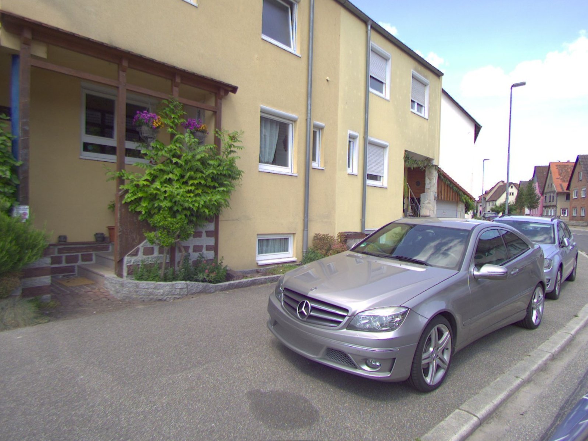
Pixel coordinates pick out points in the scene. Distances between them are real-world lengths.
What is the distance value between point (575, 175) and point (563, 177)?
11030 millimetres

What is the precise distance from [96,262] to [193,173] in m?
2.45

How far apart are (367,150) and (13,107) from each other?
830 cm

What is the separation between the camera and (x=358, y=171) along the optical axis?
34.5 ft

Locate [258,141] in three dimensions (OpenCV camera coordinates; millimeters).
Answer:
(-776, -1705, 8138)

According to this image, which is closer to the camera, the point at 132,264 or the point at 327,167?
the point at 132,264

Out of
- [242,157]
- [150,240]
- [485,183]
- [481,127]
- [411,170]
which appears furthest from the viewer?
[485,183]

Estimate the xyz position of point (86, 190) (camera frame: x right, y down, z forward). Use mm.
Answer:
(-3780, -518, 6721)

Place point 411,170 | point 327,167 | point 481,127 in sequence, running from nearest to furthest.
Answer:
point 327,167 → point 411,170 → point 481,127

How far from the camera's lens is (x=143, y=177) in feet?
18.4

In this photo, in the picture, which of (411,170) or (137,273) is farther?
(411,170)

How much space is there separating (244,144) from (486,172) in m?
45.3

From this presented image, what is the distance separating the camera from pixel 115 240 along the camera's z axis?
567 cm

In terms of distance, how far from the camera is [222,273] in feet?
21.1

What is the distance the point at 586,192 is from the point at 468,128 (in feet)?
146

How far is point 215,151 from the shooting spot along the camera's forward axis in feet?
22.2

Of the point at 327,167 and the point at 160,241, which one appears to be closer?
the point at 160,241

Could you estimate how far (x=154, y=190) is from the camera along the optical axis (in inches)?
221

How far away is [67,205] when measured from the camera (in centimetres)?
651

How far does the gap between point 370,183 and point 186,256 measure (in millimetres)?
6470

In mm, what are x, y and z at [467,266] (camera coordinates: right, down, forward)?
(2185, 555, 4558)

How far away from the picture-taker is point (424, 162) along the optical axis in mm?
14211

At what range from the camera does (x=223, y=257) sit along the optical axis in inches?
285
